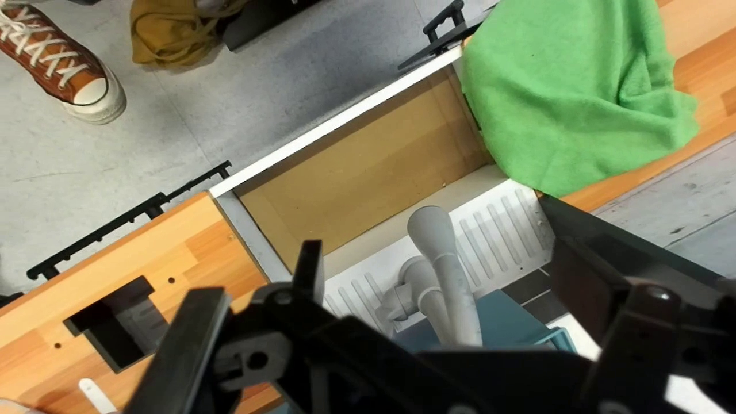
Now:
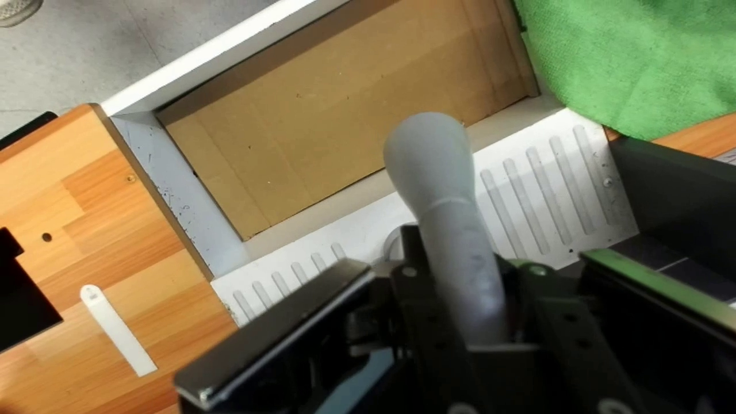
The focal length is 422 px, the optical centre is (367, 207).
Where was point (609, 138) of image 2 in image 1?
[538, 195]
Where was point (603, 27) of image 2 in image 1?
[526, 132]
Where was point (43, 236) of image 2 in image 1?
[169, 279]
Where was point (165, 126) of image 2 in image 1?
[239, 197]
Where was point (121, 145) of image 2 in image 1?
[224, 216]
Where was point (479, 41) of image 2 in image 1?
[452, 129]
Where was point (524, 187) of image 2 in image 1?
[488, 229]
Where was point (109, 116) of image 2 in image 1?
[215, 197]
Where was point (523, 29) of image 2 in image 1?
[479, 128]
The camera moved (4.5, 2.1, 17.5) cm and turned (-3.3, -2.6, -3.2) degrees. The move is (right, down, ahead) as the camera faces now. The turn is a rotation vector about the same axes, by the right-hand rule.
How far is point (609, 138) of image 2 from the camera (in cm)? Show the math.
Same point in image 1: (538, 195)
Lens distortion: small
Without the rotation = (538, 195) rotated by (3.3, 2.6, 3.2) degrees = (562, 180)
Shift in x = 562 − 609 = -47 px
Pixels from centre = 562 − 367 = 195 px
Depth = (focal length × move right − pixels from centre × move ahead) / shift = (422 × 4.5 − 195 × 17.5) / (-47) = (1899 − 3412.5) / (-47) = -1513.5 / (-47) = 32.2 cm
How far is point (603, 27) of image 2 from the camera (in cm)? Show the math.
Same point in image 1: (526, 132)
Lens distortion: small
Without the rotation = (526, 132) rotated by (3.3, 2.6, 3.2) degrees = (555, 115)
Shift in y = 115 − 27 = 88 px
Pixels from centre = 115 − 207 = -92 px
Depth = (focal length × move down − pixels from centre × move ahead) / shift = (422 × 2.1 − (-92) × 17.5) / 88 = (886.2 − (-1610)) / 88 = 2496.2 / 88 = 28.4 cm
